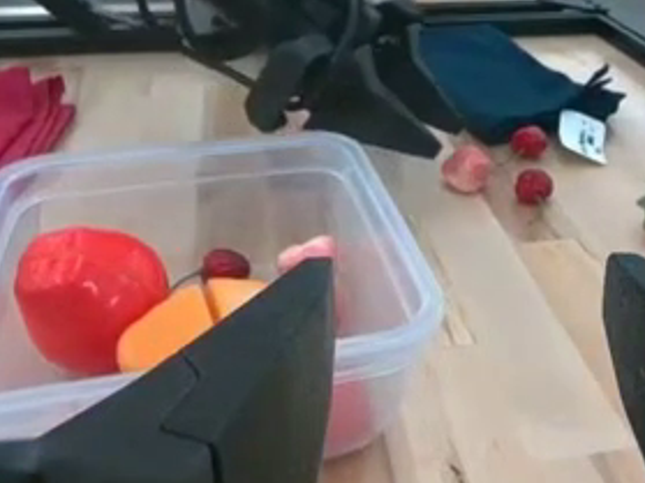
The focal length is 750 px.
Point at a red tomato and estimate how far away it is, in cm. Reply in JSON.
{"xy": [91, 273], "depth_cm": 29.7}
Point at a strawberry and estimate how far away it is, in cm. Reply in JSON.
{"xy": [532, 183], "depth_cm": 46.2}
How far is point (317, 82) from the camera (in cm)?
42.2
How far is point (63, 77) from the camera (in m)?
0.639
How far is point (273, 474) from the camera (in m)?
0.071
